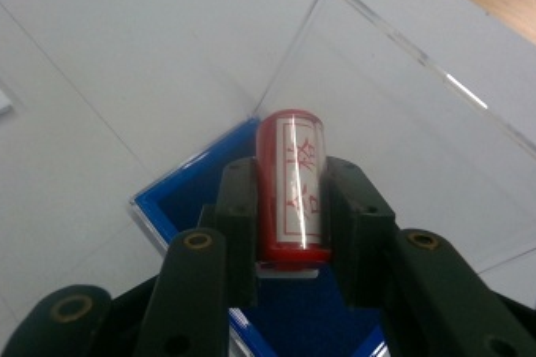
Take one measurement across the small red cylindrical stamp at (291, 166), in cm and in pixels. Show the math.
Actual span ≈ 4.7 cm
Edge pixels: (290, 109), (295, 269)
Span in the image = √((295 − 290)² + (269 − 109)²) = 160 px
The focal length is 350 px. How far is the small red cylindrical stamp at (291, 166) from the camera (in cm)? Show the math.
Depth = focal length × actual span / span in the image = 350 × 4.7 / 160 = 10.3 cm
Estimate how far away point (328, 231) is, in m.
0.092
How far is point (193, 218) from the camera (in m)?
0.176
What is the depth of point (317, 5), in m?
0.162
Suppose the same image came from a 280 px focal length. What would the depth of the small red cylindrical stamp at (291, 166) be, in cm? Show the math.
Depth = focal length × actual span / span in the image = 280 × 4.7 / 160 = 8.2 cm
